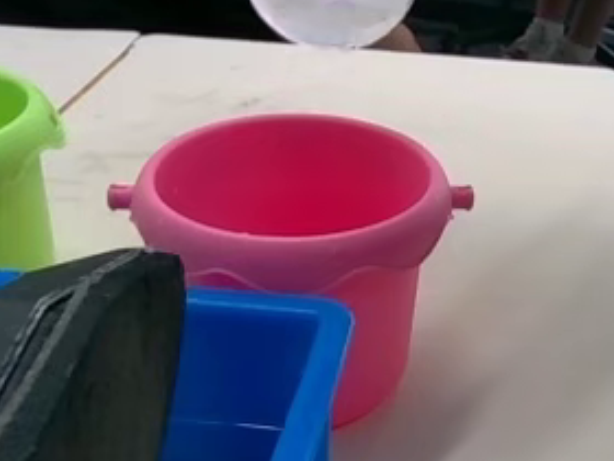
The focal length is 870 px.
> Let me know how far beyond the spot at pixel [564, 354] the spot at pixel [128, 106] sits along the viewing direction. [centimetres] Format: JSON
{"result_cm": 25.1}
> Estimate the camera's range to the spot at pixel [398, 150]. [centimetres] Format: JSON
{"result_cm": 34.6}
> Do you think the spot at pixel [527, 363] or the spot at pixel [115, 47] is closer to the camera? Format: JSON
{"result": "spot at pixel [527, 363]"}
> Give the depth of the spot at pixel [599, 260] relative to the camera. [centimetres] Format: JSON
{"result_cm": 43.5}
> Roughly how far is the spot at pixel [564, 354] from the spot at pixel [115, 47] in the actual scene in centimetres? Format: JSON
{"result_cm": 48.7}
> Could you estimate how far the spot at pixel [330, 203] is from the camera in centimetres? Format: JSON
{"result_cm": 36.6}
